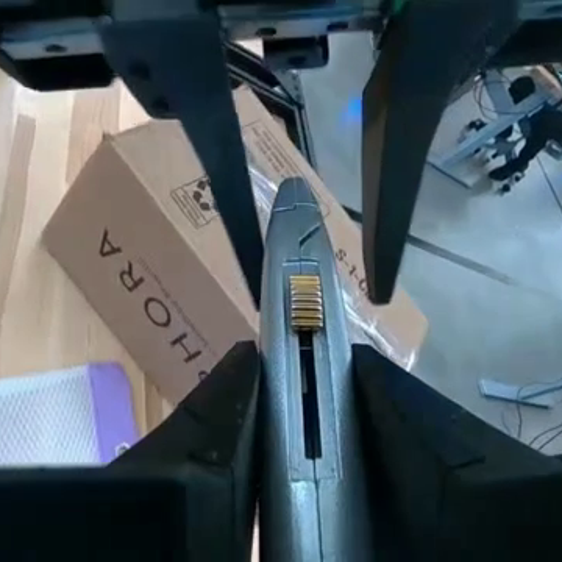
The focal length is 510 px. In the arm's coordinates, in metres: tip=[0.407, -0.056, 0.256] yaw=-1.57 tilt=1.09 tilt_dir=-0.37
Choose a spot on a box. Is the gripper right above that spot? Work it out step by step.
Box: pixel (153, 266)
Where the gripper would land: (13, 531)
Error right in the image: about 0.027 m
Error up in the image: about 0.149 m
Image right, in the arm's axes = (cos(yaw), sin(yaw)) = (cos(-1.57), sin(-1.57)) = (0.001, -1.000)
Image up, in the arm's axes = (-sin(yaw), cos(yaw)) = (1.000, 0.001)
Move = error right * image right + error up * image up = 0.027 * (0.001, -1.000) + 0.149 * (1.000, 0.001) = (0.149, -0.027) m
Goal = tip + move = (0.407, -0.056) + (0.149, -0.027) = (0.556, -0.083) m
Distance to move = sqrt(0.149^2 + (-0.027)^2) = 0.151 m
Lined up (within 0.02 m)? 0.151 >= 0.02, so no
